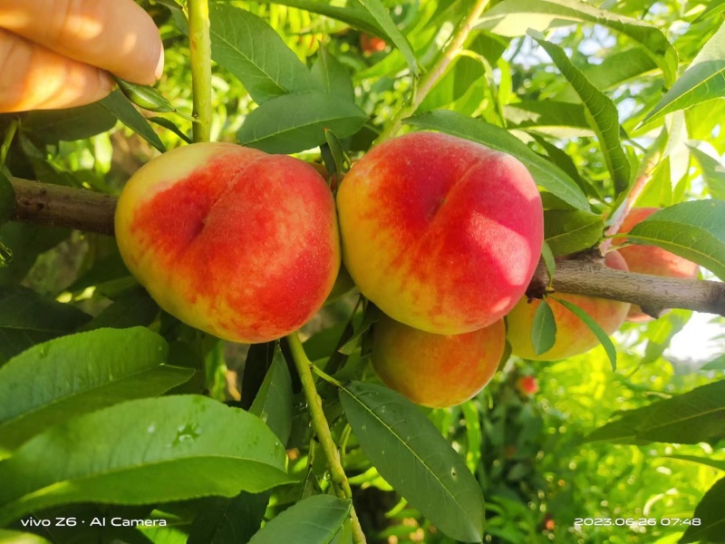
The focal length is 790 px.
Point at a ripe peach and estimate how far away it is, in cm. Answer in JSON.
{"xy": [230, 239], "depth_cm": 24.4}
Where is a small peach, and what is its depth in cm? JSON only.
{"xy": [436, 362], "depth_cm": 31.9}
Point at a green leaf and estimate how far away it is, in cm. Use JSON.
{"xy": [505, 146], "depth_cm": 27.6}
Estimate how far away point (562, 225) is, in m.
0.295
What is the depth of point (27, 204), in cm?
26.9
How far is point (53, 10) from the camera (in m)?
0.212
